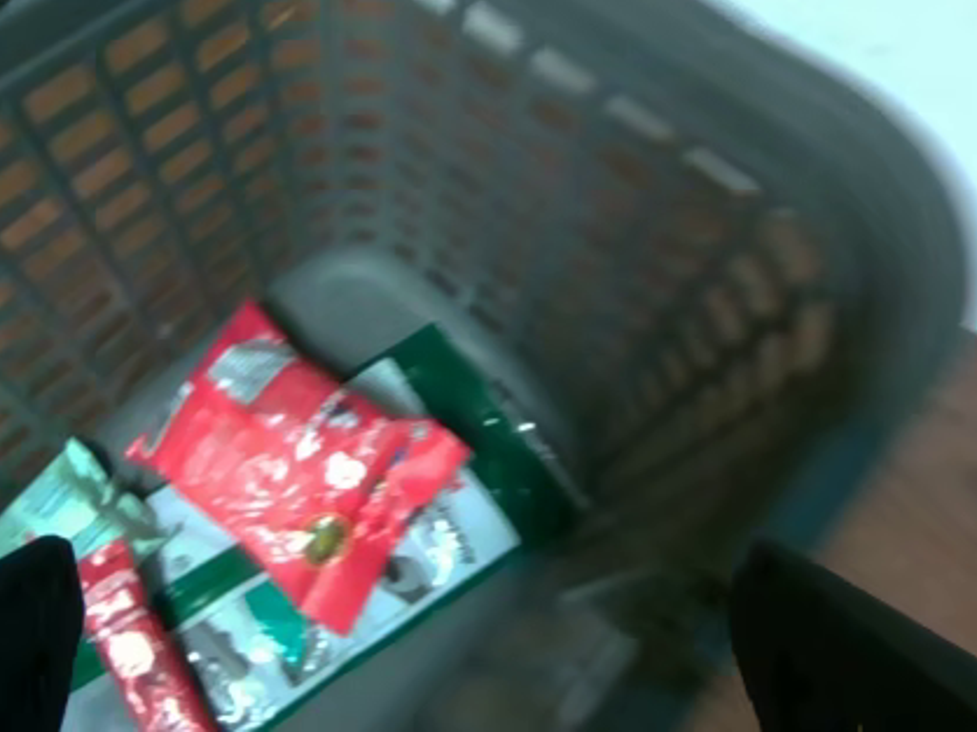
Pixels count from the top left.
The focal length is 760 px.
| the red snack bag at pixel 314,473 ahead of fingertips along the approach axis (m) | 0.236 |
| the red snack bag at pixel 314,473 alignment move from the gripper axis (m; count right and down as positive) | -0.043, 0.169 |
